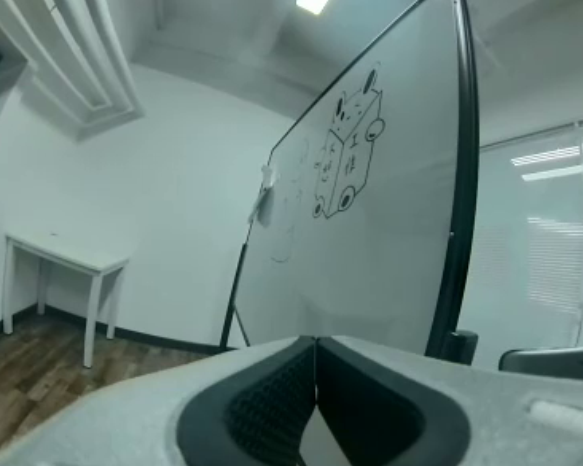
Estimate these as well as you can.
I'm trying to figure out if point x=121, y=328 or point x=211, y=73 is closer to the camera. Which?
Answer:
point x=121, y=328
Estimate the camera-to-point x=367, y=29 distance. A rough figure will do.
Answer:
approximately 2.0 metres
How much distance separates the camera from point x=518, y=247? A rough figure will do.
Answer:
approximately 1.3 metres
